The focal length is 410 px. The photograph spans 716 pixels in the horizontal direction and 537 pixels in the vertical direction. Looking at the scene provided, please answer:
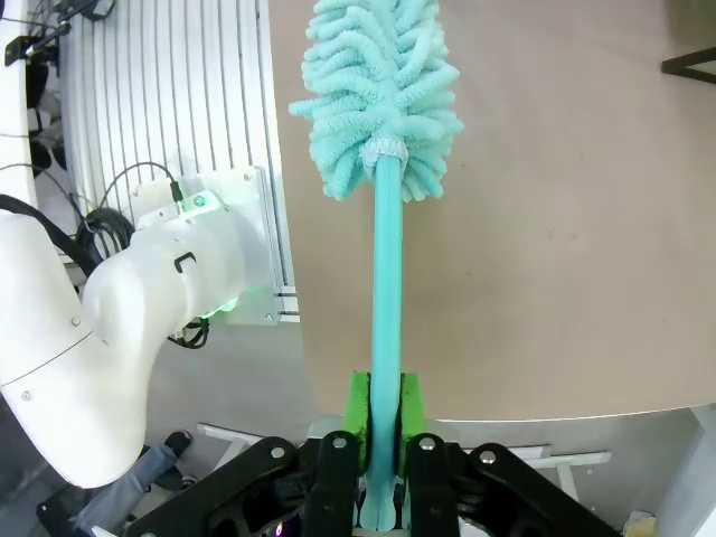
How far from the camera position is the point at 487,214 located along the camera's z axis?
1.189 feet

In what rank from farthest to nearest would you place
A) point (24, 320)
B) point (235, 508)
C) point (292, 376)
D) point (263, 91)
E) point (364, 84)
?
point (292, 376), point (263, 91), point (24, 320), point (364, 84), point (235, 508)

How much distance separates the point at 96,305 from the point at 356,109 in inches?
12.71

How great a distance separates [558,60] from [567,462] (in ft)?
5.227

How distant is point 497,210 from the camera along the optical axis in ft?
1.179

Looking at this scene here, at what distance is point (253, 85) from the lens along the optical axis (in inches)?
19.66

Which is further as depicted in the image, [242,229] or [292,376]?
[292,376]

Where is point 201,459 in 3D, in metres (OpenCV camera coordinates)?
(-0.836, 0.974, 1.913)

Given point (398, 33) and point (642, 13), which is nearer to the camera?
point (398, 33)

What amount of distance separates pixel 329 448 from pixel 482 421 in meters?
0.393

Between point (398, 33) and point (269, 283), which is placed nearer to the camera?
point (398, 33)

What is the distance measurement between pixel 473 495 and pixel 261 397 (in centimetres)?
170.3

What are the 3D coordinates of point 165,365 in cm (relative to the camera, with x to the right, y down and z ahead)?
(-91.9, 41.6, 175.1)

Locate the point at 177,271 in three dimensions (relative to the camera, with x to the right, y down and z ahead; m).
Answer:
(-0.195, -0.008, 0.408)

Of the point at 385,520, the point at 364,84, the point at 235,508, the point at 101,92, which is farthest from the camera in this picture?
the point at 101,92

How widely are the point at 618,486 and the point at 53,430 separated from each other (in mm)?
2052

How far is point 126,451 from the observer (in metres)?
0.291

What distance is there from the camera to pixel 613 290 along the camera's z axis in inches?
14.10

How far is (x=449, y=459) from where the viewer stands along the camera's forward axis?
0.097 metres

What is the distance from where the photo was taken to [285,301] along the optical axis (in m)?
0.592

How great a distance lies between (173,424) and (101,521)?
0.708m

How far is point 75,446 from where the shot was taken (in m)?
0.251

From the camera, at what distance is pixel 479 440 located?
1.438 metres
